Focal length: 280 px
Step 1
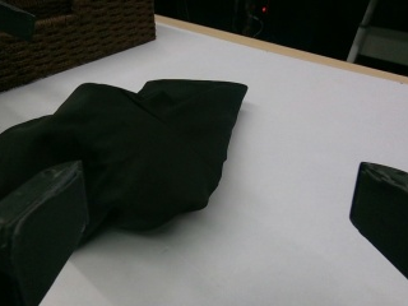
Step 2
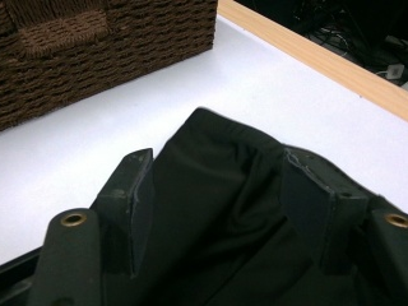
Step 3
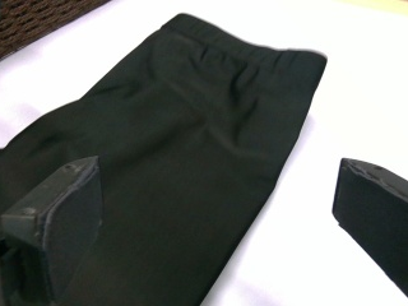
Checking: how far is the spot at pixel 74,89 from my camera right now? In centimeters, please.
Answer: Approximately 28.4 cm
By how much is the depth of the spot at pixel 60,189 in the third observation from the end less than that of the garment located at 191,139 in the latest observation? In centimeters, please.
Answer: 15.9 cm
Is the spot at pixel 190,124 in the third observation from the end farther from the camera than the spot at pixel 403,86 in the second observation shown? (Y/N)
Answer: N
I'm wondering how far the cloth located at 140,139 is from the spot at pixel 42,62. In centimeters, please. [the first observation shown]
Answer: Approximately 27.7 cm
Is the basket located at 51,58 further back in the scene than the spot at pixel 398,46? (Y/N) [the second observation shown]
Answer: N
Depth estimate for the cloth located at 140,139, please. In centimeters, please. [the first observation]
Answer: Approximately 19.3 cm
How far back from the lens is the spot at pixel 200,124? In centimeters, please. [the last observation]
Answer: Approximately 23.3 cm
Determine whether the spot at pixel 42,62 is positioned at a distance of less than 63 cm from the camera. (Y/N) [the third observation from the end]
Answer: Y
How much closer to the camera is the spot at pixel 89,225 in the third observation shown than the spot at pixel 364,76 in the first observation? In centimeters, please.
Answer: 32.1 cm
